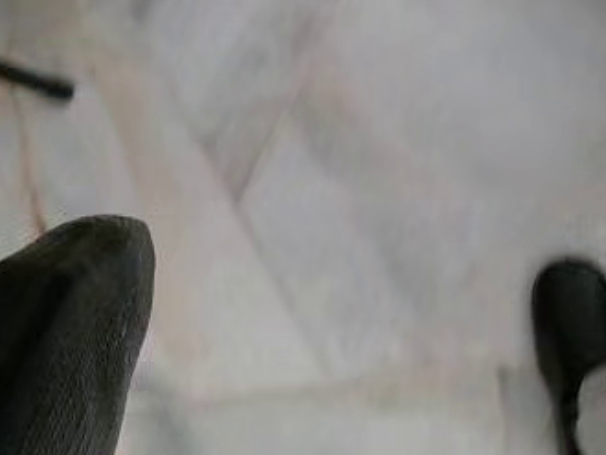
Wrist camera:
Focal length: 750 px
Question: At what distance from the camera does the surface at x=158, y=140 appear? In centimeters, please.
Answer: 74.5 centimeters

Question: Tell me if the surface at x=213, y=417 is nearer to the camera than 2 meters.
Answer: yep

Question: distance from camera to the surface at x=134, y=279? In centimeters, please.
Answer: 9.9 centimeters

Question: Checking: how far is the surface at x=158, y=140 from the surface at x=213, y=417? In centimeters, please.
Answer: 27.1 centimeters

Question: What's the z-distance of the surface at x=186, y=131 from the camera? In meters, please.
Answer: 0.738 meters

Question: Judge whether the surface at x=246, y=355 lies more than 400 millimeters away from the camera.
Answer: yep

